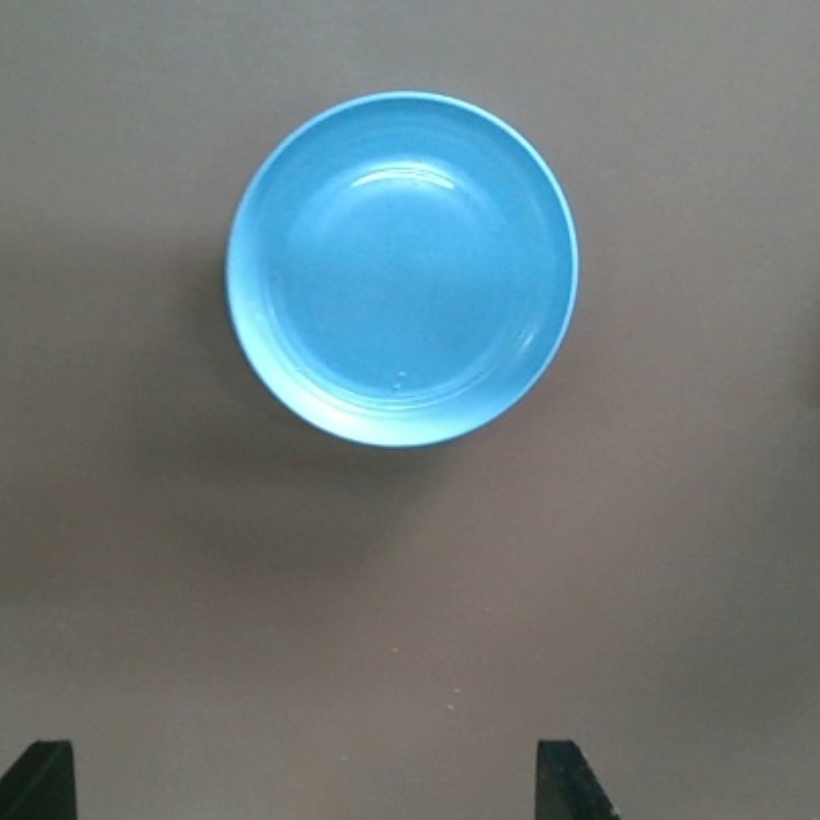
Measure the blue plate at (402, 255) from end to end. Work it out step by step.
True span ~ 19.6 cm
Endpoints: (401, 93), (401, 445)
Apparent span = 445 - 93 = 352 px
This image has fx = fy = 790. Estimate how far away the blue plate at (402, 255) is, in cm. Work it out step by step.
Distance from the camera = focal length * true span / apparent span = 790 * 19.6 / 352 = 44.0 cm
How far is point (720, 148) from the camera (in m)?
0.446
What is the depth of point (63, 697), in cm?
56.6
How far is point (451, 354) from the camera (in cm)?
47.5
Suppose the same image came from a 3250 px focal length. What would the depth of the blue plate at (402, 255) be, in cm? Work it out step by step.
Distance from the camera = focal length * true span / apparent span = 3250 * 19.6 / 352 = 181.0 cm
